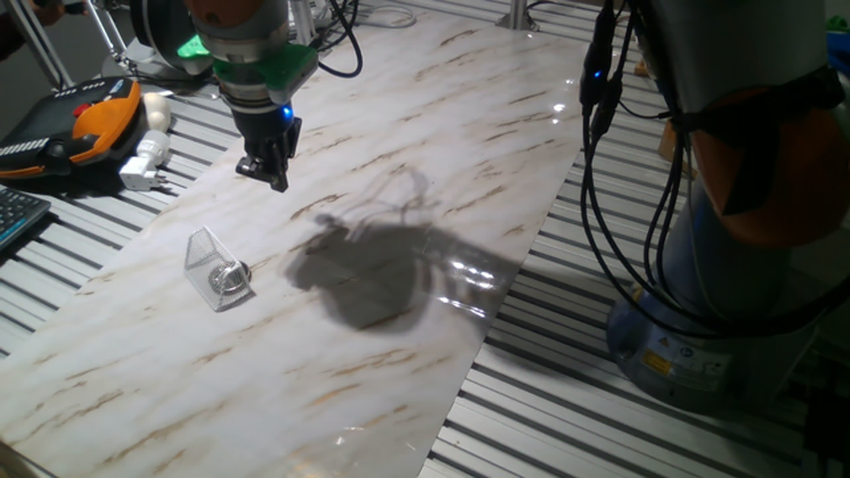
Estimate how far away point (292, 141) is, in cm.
86.6
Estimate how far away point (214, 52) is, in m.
0.668
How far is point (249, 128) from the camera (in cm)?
76.4
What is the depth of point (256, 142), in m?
0.784
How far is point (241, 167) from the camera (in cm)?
79.6
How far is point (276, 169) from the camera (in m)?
0.851
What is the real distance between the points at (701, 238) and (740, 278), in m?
0.057
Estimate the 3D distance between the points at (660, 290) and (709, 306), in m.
0.057
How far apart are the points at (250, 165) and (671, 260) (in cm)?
53.2
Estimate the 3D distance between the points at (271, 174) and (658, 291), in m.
0.528
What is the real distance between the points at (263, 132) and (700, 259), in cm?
53.9
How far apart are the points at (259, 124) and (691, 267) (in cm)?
53.5
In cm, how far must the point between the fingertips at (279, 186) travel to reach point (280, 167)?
3.9
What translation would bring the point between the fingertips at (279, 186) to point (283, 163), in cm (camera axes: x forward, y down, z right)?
-3.8, -2.9, 1.5
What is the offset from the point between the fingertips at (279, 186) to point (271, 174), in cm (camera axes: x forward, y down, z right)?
-4.9, -1.2, 0.1
